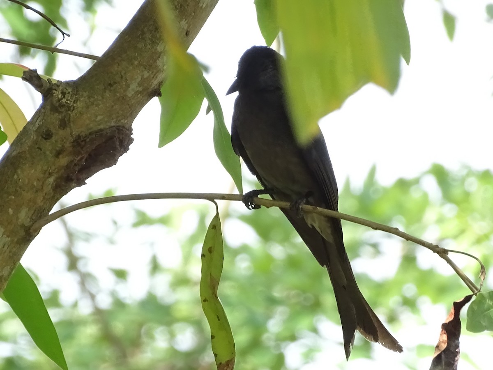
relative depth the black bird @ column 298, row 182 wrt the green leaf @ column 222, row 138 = 7.2 inches
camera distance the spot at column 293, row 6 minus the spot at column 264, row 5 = -7.5 inches
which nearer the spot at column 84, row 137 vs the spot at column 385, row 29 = the spot at column 385, row 29
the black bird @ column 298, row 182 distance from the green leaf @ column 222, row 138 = 7.7 inches
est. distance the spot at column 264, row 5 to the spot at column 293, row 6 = 7.8 inches
